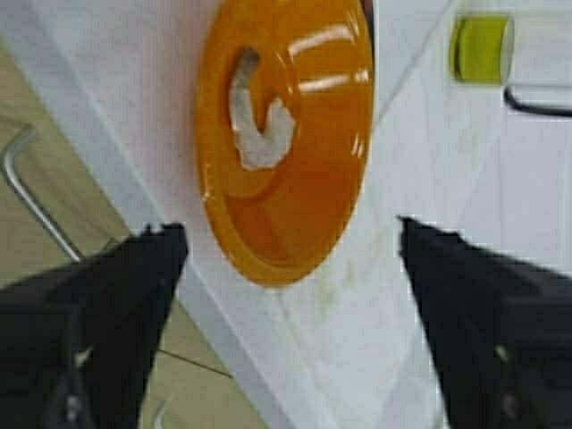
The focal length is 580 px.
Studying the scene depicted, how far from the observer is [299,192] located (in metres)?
0.357

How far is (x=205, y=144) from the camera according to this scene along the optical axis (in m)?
0.251

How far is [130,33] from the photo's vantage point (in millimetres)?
235

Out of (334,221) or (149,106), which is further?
(334,221)

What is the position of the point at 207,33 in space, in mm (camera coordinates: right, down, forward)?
(-51, -81, 278)

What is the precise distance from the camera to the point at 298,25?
330 mm

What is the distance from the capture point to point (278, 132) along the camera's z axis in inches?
13.29

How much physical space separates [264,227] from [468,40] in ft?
1.313

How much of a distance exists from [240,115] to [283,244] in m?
0.076

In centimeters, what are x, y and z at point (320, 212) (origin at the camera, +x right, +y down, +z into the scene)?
(0.4, 0.8, 35.8)

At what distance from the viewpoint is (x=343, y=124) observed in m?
0.362

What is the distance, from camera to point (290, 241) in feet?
1.090

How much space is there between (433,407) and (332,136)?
1.770 ft

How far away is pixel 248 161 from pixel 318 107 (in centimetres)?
6.5

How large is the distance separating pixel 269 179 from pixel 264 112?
41 millimetres

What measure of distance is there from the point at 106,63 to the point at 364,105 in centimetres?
17.5

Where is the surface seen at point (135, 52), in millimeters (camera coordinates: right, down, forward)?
(-74, -62, 239)

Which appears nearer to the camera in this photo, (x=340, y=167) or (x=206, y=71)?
(x=206, y=71)

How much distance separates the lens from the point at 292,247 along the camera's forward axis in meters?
0.330

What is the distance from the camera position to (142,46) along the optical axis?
24.2 centimetres

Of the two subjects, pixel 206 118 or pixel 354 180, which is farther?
pixel 354 180
